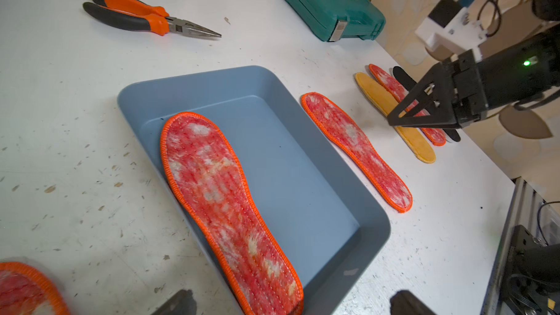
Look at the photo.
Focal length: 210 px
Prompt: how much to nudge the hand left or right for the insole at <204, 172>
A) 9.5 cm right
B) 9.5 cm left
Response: B) 9.5 cm left

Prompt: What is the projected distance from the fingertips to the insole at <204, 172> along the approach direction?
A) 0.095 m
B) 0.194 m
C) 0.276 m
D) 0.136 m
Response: D) 0.136 m

